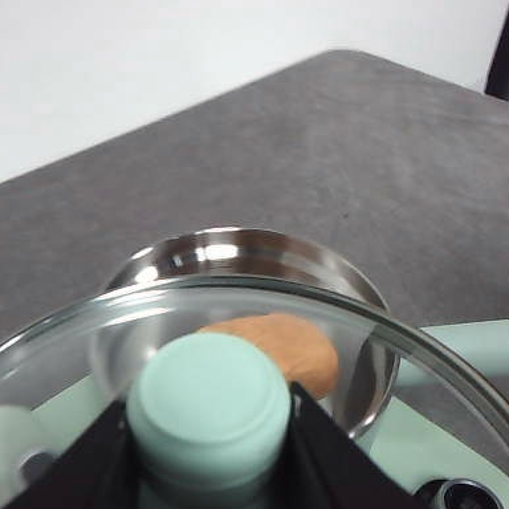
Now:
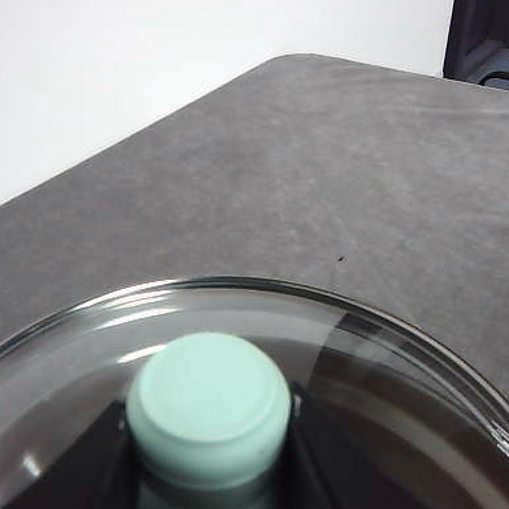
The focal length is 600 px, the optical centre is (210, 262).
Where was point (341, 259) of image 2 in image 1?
[345, 216]
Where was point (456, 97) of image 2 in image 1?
[471, 105]
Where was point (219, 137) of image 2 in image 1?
[271, 112]
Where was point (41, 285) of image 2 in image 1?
[127, 204]
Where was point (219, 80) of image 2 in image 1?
[278, 65]
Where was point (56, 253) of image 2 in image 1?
[138, 184]
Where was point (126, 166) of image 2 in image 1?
[195, 126]
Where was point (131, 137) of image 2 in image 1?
[201, 103]
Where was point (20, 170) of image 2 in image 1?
[116, 119]
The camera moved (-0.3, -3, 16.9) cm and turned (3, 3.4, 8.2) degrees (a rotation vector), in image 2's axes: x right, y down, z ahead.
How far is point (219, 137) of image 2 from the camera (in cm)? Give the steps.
In image 1: (271, 112)
Lens distortion: small
Without the rotation = (271, 112) rotated by (-3, -3.4, -8.2) degrees = (215, 141)
Shift in x = 215 - 219 = -4 px, too small to triangulate
Depth: about 62.3 cm
